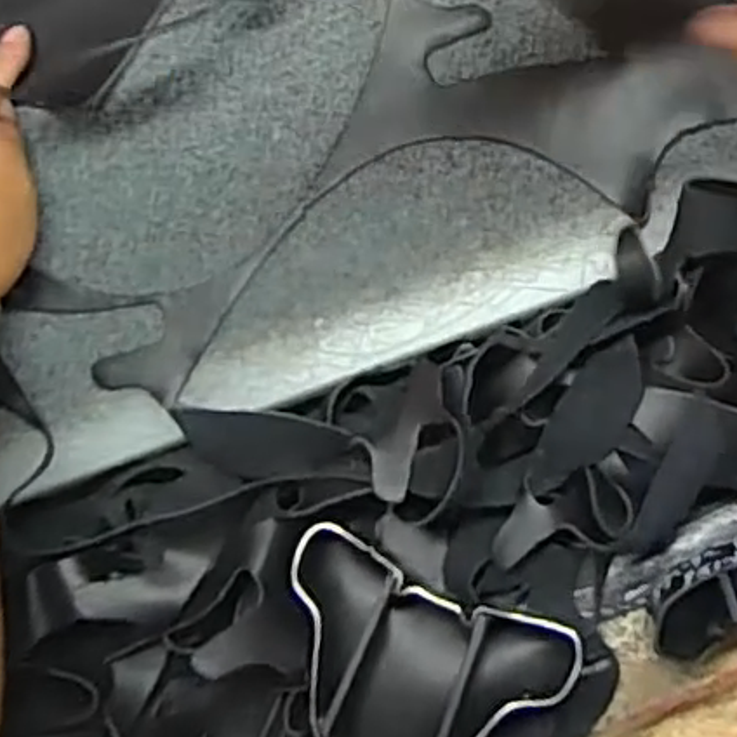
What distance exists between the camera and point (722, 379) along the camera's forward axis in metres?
0.435

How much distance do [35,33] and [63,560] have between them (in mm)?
255

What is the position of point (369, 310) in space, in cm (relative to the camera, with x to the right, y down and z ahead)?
(0.2, -2.9, 47.8)

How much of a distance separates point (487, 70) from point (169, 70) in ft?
0.527

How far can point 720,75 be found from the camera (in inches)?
17.68

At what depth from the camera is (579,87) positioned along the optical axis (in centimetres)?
46.6

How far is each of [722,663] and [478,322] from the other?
0.191 metres

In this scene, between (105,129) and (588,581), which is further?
(105,129)

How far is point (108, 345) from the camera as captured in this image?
49.8 centimetres

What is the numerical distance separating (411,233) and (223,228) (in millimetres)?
92

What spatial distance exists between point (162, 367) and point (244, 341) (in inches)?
1.55

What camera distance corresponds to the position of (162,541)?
496 mm

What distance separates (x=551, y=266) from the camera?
0.462 metres

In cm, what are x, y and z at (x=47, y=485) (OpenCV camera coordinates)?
(-14.2, 5.0, 49.3)

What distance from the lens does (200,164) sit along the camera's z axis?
0.501 m

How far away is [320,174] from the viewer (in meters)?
0.490

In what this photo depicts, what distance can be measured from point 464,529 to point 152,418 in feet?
0.506

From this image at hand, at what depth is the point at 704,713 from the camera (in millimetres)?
431

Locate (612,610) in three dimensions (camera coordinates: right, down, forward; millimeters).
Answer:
(113, 110, 461)

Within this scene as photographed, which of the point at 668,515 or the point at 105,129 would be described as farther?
the point at 105,129

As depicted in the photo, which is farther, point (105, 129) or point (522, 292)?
point (105, 129)
